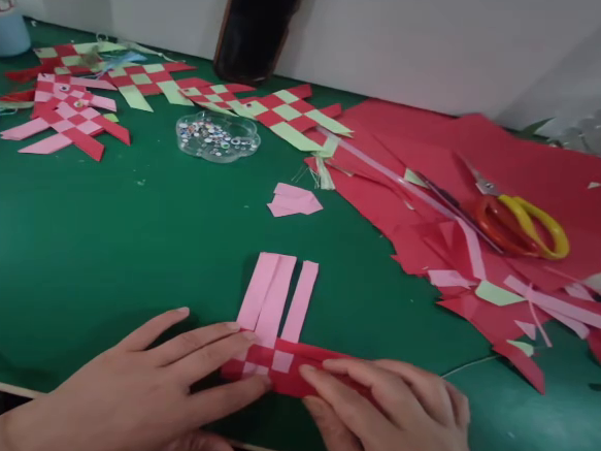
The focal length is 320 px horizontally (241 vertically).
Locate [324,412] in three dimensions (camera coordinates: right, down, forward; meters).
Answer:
(0.014, 0.163, 0.220)

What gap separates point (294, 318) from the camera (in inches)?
11.10

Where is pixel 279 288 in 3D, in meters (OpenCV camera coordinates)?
(-0.020, 0.075, 0.293)

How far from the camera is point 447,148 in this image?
502 millimetres

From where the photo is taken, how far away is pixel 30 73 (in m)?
0.338

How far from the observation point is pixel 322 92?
19.75 inches

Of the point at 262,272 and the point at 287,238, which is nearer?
the point at 262,272

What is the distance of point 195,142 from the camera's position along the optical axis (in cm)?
36.5

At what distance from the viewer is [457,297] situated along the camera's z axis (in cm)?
36.2

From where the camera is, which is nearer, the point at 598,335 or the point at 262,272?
the point at 262,272

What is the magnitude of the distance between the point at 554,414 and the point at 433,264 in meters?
0.176

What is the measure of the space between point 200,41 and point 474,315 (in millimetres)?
546

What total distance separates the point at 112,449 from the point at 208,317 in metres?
0.126

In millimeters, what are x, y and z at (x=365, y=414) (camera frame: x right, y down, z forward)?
(37, 154, 213)

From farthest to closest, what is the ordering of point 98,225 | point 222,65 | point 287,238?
point 222,65
point 287,238
point 98,225

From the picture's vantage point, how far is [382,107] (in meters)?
0.533

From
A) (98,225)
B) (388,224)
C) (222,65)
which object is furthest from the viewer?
(222,65)

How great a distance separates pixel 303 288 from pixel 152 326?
14.1 centimetres

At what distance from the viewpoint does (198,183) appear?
1.102 ft

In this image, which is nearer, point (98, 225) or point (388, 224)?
point (98, 225)

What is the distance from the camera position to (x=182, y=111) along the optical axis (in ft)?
1.285

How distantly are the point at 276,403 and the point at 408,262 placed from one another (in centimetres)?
21.4

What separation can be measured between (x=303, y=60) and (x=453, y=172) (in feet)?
0.925
